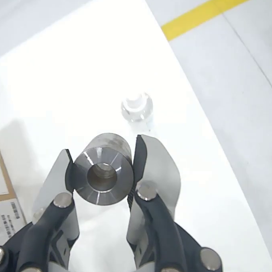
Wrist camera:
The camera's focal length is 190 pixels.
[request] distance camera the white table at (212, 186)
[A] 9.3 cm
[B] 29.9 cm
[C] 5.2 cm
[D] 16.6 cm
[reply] B
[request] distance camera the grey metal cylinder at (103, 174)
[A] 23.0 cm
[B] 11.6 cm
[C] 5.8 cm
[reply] B
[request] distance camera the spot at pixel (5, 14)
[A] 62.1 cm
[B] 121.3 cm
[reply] B
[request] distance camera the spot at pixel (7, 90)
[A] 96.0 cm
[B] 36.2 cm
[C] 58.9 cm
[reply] B
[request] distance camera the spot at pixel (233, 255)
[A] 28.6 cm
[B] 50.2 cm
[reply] A
